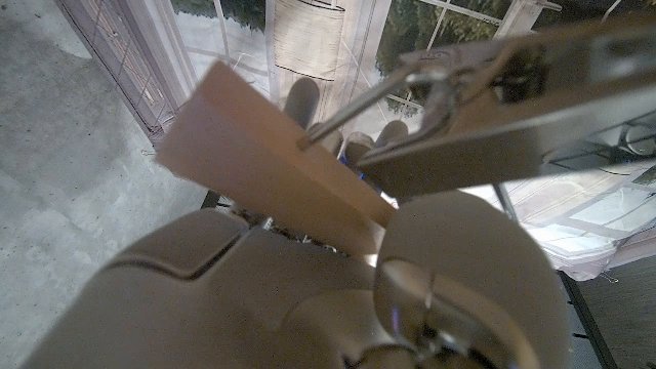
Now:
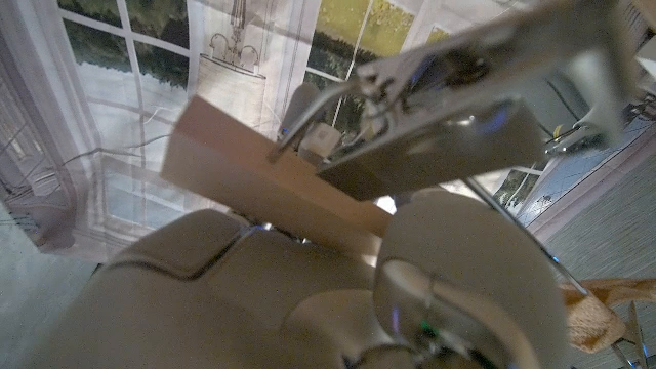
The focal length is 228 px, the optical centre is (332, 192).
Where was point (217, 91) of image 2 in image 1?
[293, 32]
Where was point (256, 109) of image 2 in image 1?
[333, 50]
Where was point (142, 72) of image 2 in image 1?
[226, 16]
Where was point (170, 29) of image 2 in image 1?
out of view
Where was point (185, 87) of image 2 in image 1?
[263, 30]
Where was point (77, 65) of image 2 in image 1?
[175, 15]
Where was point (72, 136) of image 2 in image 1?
[180, 84]
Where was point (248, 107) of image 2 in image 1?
[324, 48]
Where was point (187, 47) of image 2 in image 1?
out of view
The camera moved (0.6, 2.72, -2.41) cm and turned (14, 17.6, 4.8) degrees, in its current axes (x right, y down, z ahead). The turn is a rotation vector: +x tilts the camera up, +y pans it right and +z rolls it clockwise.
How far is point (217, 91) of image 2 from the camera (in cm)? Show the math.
Same point in image 1: (293, 32)
Lens distortion: small, but non-square pixels can throw off triangulation
Estimated depth: about 40.4 cm
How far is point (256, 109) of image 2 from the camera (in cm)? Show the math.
Same point in image 1: (333, 50)
Lens distortion: small, but non-square pixels can throw off triangulation
Estimated depth: about 43.1 cm
